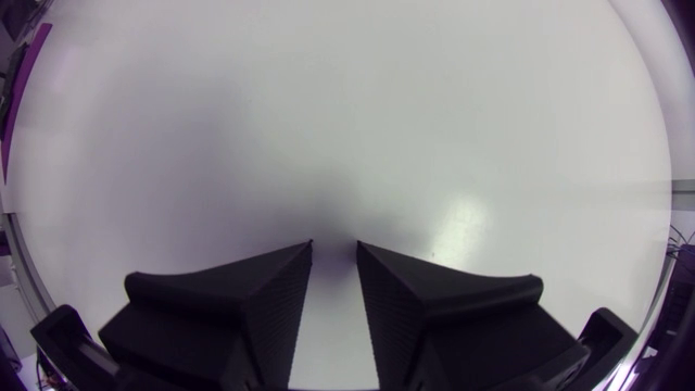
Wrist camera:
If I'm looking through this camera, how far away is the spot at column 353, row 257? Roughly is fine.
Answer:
Close to 12 centimeters.
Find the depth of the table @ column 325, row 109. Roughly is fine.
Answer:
Somewhere near 12 centimeters.
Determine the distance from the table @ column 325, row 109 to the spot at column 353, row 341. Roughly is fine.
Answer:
The distance is about 12 centimeters.
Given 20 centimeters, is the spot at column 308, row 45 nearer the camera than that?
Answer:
Yes
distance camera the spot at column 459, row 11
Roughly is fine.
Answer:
Depth: 12 centimeters.
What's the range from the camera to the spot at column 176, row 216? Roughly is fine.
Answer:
Roughly 12 centimeters from the viewpoint.
